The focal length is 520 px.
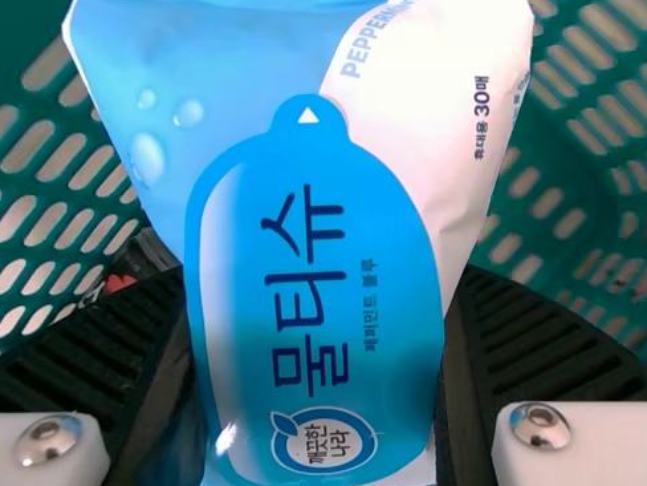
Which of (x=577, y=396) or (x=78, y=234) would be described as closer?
(x=577, y=396)

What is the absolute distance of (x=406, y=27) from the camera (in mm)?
90

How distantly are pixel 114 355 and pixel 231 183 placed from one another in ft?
0.118

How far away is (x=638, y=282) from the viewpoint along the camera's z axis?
0.226 m

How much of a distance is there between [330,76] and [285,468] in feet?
0.251

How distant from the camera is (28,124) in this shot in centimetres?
19.2

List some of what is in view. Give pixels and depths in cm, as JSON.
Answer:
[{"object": "pack", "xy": [304, 173], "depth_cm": 8.9}]

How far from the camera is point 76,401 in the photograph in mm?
82

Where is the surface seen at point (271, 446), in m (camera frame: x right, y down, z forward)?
(-0.010, 0.040, 0.105)

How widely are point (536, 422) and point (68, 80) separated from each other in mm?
190

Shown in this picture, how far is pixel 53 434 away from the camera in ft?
0.230

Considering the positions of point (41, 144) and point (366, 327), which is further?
point (41, 144)

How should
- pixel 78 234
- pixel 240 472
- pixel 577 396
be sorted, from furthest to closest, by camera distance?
1. pixel 78 234
2. pixel 240 472
3. pixel 577 396

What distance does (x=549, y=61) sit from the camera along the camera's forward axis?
0.793 ft

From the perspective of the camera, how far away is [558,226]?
29.8 cm

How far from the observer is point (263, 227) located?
3.59 inches

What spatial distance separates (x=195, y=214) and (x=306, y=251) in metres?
0.020

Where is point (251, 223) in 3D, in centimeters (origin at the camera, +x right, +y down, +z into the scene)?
(-1.2, -0.3, 9.1)
